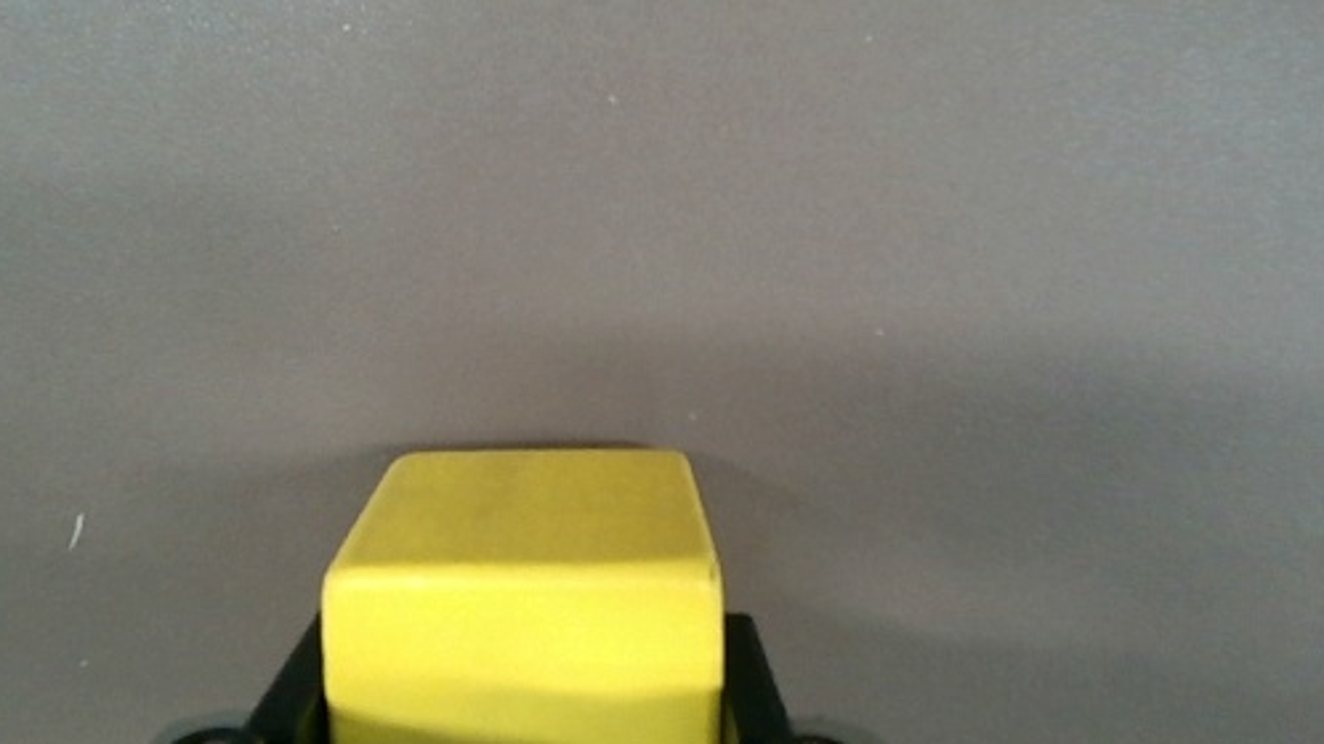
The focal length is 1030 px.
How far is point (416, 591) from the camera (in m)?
0.126
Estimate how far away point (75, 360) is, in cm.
17.6
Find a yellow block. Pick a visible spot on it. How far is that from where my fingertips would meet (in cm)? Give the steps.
Where the fingertips would meet: pixel (542, 670), depth ≈ 16.4 cm
Yellow block: pixel (517, 599), depth ≈ 12.6 cm
Forward = object depth - fingertip depth = 12.6 - 16.4 = -3.8 cm
Right of the fingertips ≈ -0.1 cm
Down from the fingertips ≈ -2.3 cm
Straight-line distance = √(forward² + right² + down²) = √((-3.8)² + (-0.1)² + (-2.3)²) = 4.4 cm
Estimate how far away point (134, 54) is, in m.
0.169
